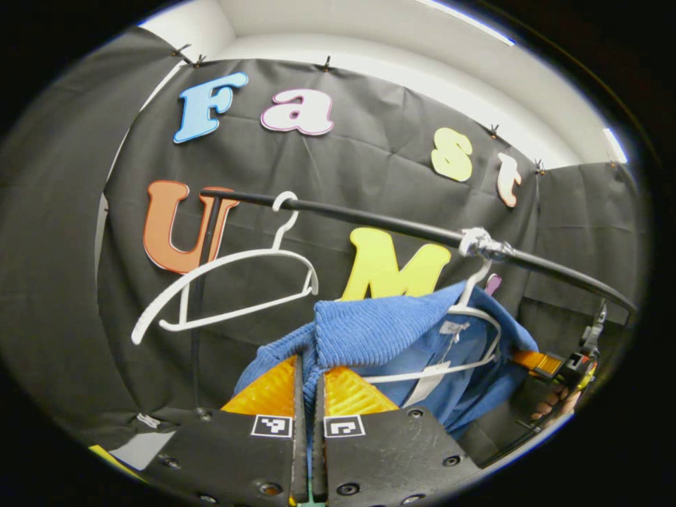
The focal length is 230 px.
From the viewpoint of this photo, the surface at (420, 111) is 24.2 inches away.
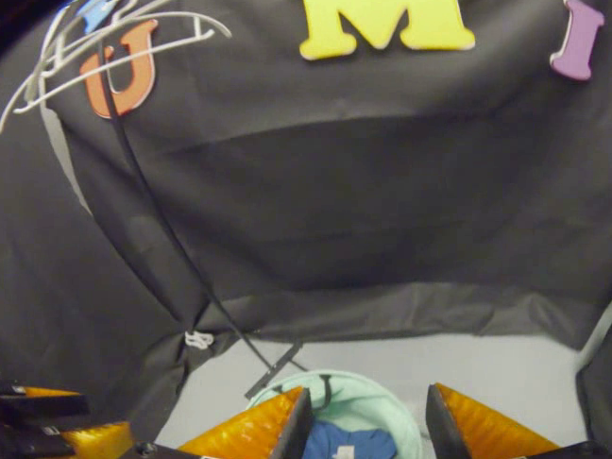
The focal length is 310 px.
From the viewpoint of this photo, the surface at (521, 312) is 30.0 inches away.
